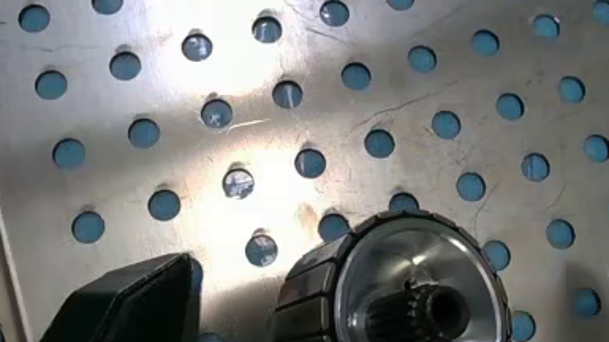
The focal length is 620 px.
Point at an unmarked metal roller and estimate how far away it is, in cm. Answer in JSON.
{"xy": [393, 320], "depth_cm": 8.9}
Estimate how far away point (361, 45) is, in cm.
12.7
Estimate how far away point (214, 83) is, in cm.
12.1
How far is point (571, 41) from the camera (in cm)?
13.4
